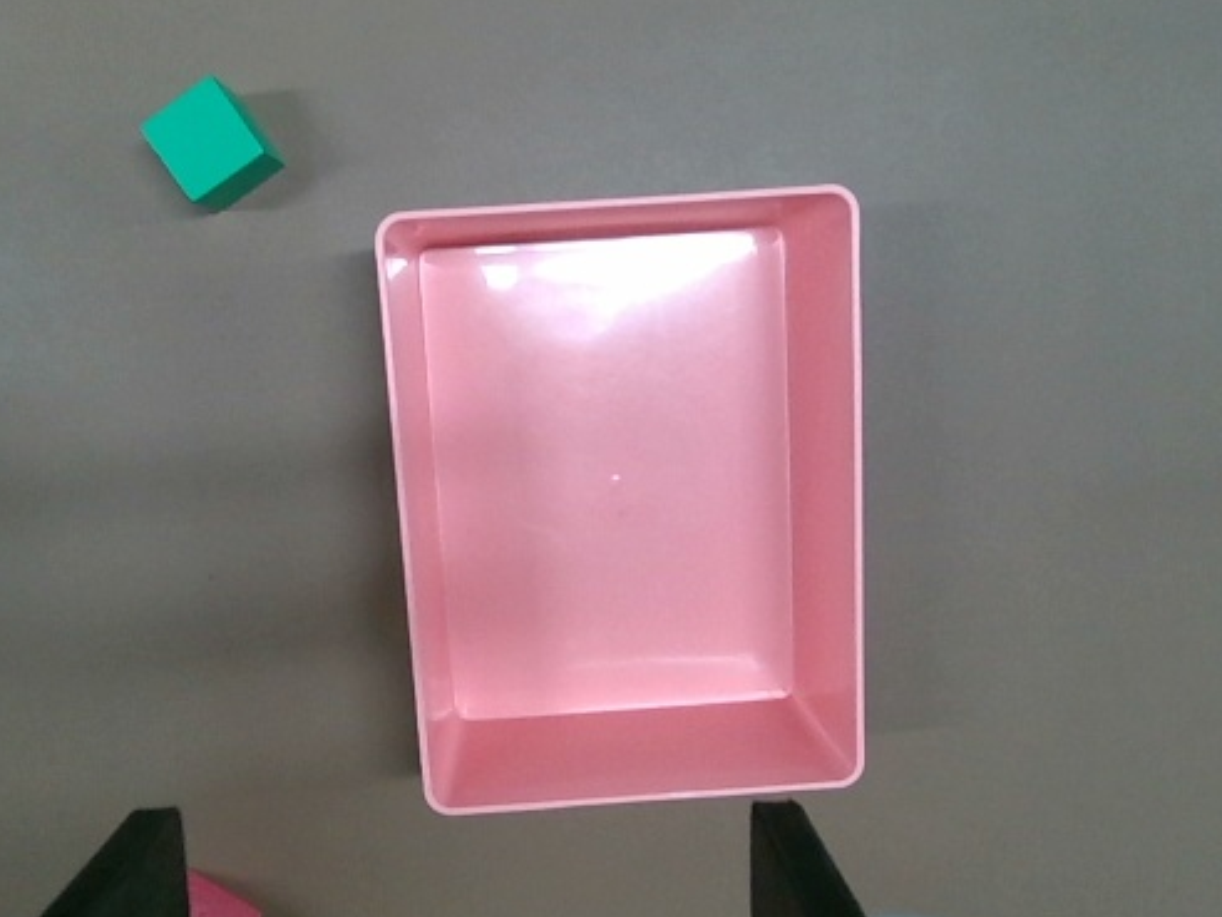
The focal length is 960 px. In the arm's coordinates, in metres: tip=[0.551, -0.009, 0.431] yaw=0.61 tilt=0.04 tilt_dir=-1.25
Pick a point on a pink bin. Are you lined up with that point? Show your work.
Pink bin: pixel (622, 376)
Going straight down, the gripper lands at: (515, 456)
Offset right in the image ≈ 0.065 m
Offset up in the image ≈ 0.049 m
Image right, in the arm's axes = (cos(yaw), sin(yaw)) = (cos(0.61), sin(0.61)) = (0.820, 0.573)
Image up, in the arm's axes = (-sin(yaw), cos(yaw)) = (-0.573, 0.820)
Move = offset right * image right + offset up * image up = 0.065 * (0.820, 0.573) + 0.049 * (-0.573, 0.820) = (0.025, 0.077) m
Goal = tip + move = (0.551, -0.009) + (0.025, 0.077) = (0.576, 0.068) m
Length of the move = sqrt(0.025^2 + 0.077^2) = 0.081 m
Lined up (within 0.02 m)? 0.081 >= 0.02, so no
